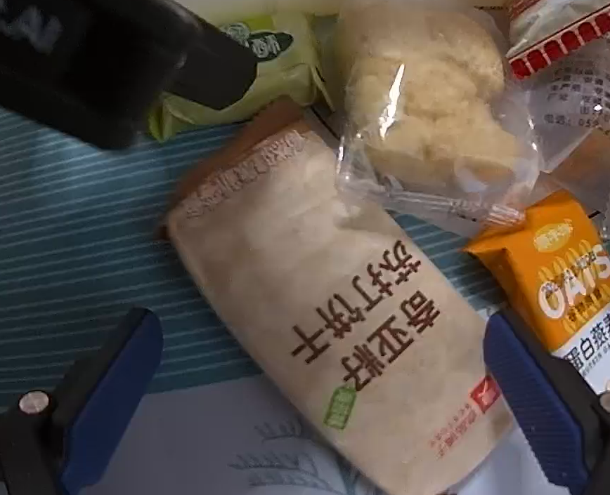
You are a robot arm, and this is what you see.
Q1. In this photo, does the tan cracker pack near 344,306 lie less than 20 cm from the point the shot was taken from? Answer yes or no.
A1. Yes.

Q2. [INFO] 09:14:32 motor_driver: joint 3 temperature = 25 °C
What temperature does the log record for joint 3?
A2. The log records a temperature of 25 °C for joint 3.

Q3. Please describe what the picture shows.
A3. Several packaged snacks, including a large tan packet with Chinese lettering, lie on a teal and pale patterned surface, with the blue-padded fingers of a gripper at the lower edges.

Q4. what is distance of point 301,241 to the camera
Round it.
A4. 11 cm.

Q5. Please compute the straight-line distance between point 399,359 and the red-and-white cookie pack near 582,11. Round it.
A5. 12 cm.

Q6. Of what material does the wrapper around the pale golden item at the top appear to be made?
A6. Clear plastic

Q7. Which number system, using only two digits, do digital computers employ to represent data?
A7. The binary system

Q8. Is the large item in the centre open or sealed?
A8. Sealed

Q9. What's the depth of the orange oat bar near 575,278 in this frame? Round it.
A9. 11 cm.

